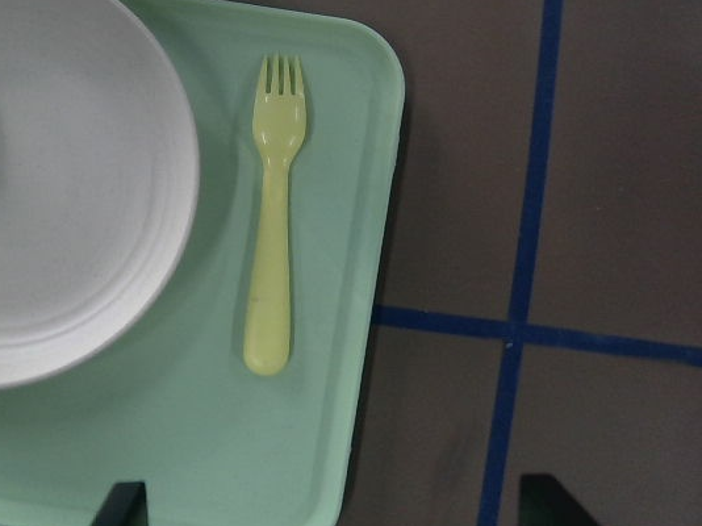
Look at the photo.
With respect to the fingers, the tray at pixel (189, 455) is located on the left.
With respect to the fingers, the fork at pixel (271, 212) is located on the left.
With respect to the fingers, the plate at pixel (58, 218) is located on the left.
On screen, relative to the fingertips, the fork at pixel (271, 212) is higher.
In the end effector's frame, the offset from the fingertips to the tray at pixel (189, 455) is 0.058 m to the left, 0.044 m down and 0.128 m forward.
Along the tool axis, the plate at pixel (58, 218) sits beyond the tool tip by 0.138 m.
